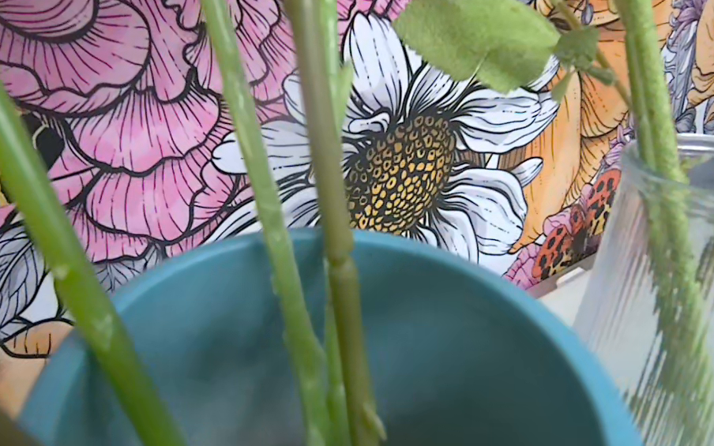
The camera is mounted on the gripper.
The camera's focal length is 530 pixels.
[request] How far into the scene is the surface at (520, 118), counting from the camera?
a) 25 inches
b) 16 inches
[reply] b) 16 inches
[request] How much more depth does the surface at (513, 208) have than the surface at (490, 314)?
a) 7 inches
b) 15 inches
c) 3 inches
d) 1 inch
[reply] b) 15 inches
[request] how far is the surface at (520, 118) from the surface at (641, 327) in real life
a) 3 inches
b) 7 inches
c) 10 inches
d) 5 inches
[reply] c) 10 inches
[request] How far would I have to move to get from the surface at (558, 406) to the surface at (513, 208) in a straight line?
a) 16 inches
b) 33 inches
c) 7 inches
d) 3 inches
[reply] a) 16 inches
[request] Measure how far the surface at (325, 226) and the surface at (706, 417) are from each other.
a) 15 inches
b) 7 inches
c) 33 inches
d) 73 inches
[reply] b) 7 inches
